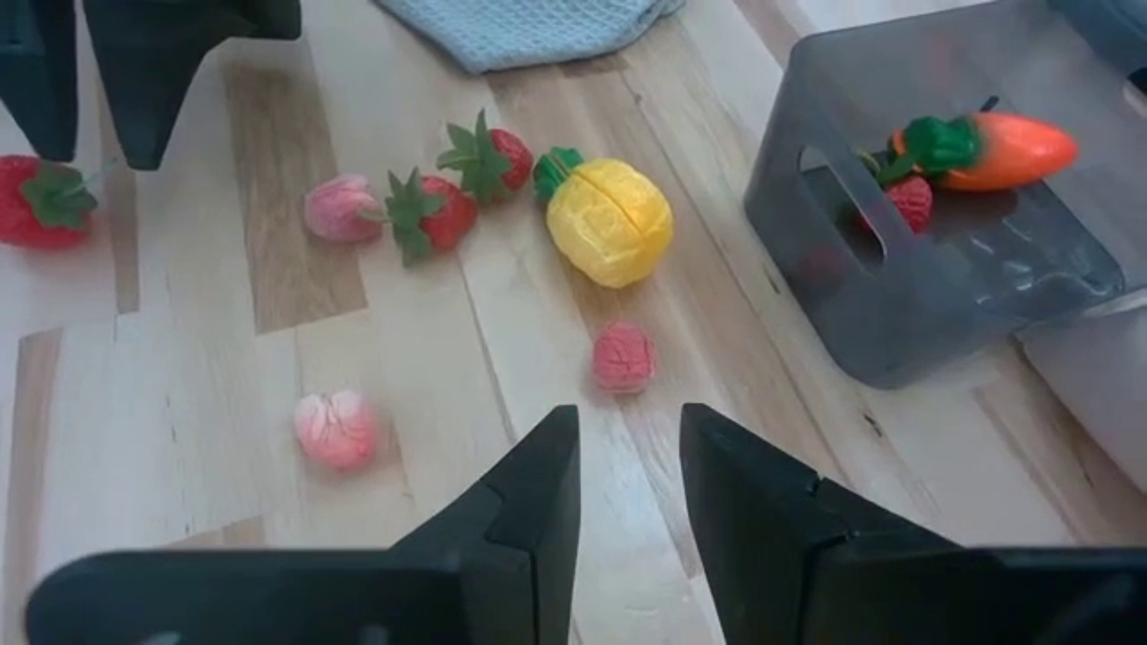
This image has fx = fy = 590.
[request] Length of the carrot near <990, 151>? Give it in mm.
[reply] 92 millimetres
[request] The red strawberry near <432, 212> width? Give it in mm.
[reply] 33 millimetres
[request] depth from camera for the fruit near <606, 206>
Give it in mm.
[reply] 236 millimetres
[request] Say which is nearer to the lens: the red strawberry near <432, 212> or the carrot near <990, 151>.
[reply] the red strawberry
